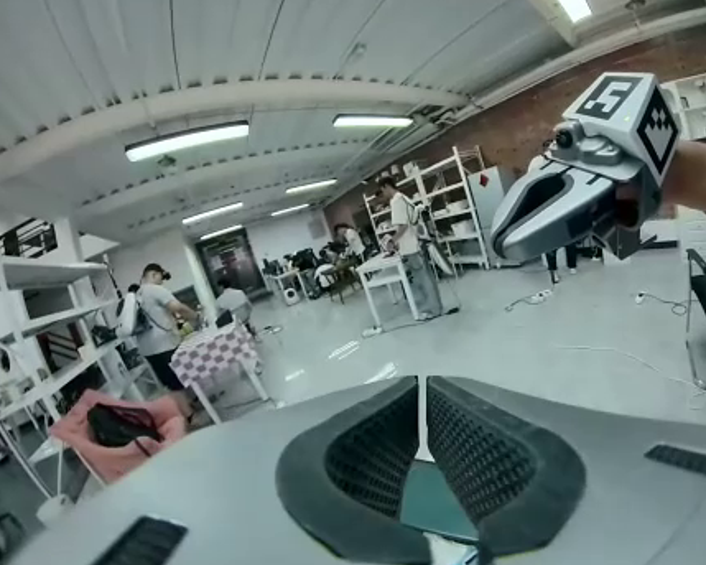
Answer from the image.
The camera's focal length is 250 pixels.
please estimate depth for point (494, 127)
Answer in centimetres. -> I'd estimate 318.2 centimetres.
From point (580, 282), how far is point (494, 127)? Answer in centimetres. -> About 289.6 centimetres apart.
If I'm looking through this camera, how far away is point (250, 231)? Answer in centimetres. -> About 631.8 centimetres.
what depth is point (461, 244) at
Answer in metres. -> About 4.250 metres from the camera.
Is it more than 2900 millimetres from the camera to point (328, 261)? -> yes
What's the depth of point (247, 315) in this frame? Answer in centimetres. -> That's 411.9 centimetres.
